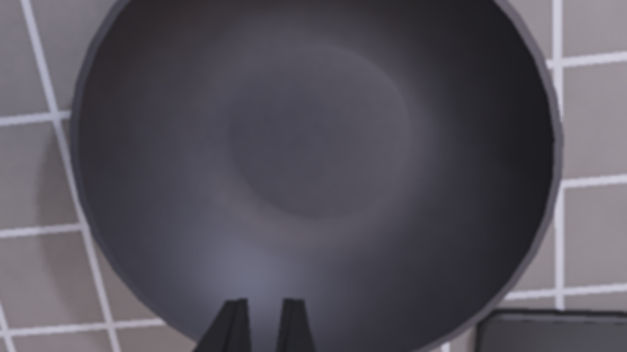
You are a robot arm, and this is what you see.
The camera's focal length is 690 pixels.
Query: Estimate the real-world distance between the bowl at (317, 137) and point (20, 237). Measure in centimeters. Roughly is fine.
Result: Around 14 cm, point to point.
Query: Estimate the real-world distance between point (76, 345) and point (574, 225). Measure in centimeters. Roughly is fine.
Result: Around 23 cm, point to point.
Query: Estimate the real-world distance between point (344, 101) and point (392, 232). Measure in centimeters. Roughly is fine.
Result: Around 6 cm, point to point.
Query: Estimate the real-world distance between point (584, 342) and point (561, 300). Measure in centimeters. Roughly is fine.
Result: Around 2 cm, point to point.
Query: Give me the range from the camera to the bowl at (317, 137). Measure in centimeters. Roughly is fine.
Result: Looks like 27 cm.
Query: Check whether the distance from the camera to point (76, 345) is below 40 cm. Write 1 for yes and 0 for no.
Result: 1
